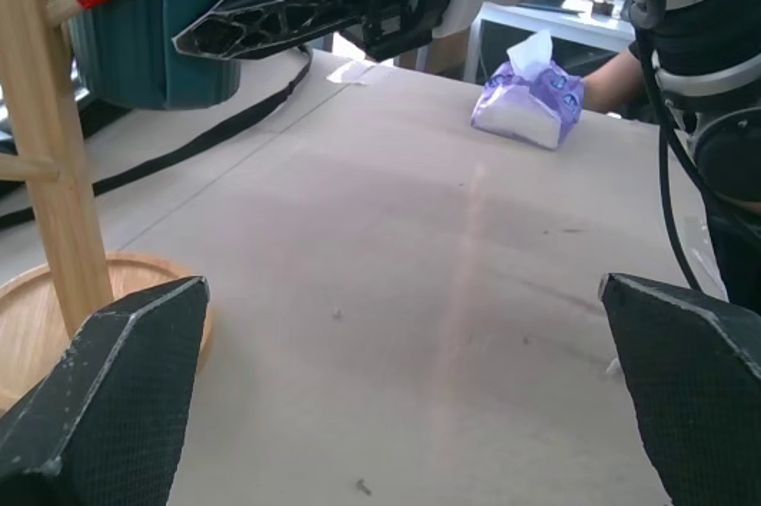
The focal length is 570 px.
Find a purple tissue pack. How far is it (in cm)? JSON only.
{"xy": [527, 100], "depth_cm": 53.7}
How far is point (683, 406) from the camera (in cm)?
7.6
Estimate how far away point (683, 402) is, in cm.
7.6
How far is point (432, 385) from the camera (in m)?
0.296
